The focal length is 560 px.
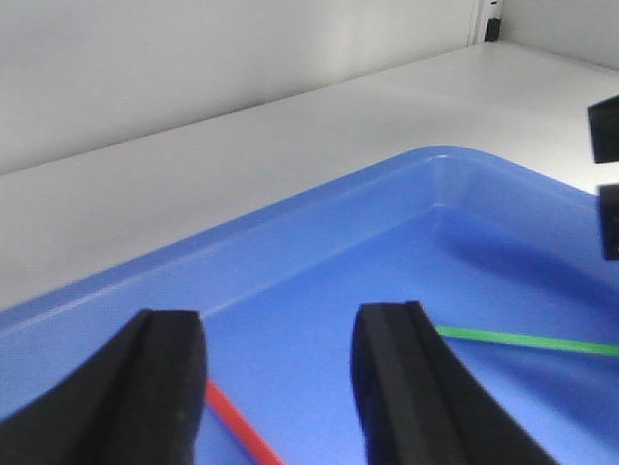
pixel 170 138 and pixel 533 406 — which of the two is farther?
pixel 170 138

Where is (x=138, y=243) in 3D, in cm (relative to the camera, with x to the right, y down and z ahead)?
(-9.7, 0.6, 31.0)

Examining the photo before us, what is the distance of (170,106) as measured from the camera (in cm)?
43.3

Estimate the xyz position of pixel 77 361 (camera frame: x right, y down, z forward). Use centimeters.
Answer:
(-9.7, 5.4, 23.1)

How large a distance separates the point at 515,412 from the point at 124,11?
341 millimetres

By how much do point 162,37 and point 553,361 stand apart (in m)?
0.330

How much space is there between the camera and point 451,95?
19.46 inches

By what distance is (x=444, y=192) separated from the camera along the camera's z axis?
33.3 cm

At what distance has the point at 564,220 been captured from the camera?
288 mm

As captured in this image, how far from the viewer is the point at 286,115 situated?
0.456 metres

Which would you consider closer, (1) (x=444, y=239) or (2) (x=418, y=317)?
(2) (x=418, y=317)

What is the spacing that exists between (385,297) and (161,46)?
0.853 ft

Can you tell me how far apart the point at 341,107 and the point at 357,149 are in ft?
0.256

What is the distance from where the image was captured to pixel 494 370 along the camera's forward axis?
0.239 meters

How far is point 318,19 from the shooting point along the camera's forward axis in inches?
18.88

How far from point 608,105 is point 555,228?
0.298 ft

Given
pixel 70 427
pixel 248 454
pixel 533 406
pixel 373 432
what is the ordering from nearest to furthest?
pixel 70 427
pixel 373 432
pixel 248 454
pixel 533 406

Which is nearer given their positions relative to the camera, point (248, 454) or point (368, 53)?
point (248, 454)

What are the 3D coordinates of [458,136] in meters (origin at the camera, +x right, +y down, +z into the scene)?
(0.114, -0.074, 0.428)

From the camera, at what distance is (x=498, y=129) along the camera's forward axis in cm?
43.8

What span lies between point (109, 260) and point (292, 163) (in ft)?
0.485

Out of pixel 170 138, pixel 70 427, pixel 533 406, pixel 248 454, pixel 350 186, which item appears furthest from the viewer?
pixel 170 138

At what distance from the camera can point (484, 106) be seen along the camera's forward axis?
0.474 meters
